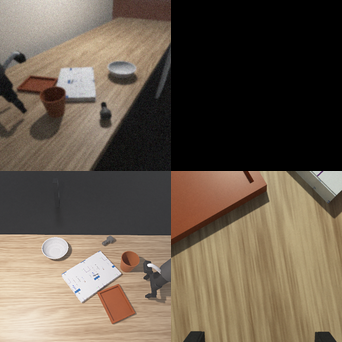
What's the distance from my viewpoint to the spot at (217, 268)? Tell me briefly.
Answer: Maybe 180mm.
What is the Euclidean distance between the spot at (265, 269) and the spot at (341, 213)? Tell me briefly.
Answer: Around 82mm.
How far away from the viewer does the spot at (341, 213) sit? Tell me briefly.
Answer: Roughly 180mm from the viewpoint.
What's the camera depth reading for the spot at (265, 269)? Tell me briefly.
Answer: Around 179mm.
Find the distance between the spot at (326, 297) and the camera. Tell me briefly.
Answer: Roughly 175mm.
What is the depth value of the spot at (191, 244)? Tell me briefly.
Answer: About 182mm.
